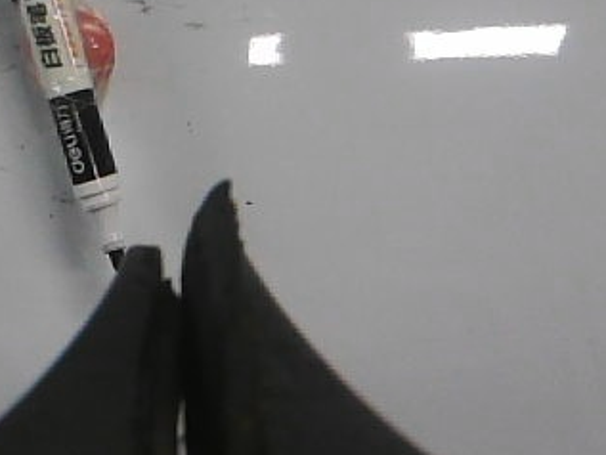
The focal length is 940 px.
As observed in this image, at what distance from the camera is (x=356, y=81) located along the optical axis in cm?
31.8

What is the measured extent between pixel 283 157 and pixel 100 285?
0.075 m

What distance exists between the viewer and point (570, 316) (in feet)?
1.079

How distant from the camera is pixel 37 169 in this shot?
12.22 inches

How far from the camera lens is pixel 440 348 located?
327 millimetres

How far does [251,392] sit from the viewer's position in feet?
0.263

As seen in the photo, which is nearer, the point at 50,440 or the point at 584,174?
the point at 50,440

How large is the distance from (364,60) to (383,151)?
3.2 centimetres

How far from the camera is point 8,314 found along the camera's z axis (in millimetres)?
314

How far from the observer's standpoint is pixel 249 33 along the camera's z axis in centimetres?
31.4

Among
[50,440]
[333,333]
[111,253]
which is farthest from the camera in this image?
[333,333]

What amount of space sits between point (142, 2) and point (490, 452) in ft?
0.612

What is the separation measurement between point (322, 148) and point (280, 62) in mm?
32

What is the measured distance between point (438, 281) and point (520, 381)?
4.1 centimetres

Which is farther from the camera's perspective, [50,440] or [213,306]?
[213,306]

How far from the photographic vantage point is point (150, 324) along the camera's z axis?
9.1cm

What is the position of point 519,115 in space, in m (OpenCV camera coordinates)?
(0.072, -0.038, 0.325)

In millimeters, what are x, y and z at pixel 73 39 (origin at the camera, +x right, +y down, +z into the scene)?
(-71, -58, 284)

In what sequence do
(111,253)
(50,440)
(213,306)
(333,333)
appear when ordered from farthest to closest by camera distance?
(333,333), (111,253), (213,306), (50,440)

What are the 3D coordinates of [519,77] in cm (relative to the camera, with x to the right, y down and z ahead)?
(7.2, -5.1, 32.4)

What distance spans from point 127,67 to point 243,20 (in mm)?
43

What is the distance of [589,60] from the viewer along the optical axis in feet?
1.068

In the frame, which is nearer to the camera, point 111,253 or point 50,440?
point 50,440
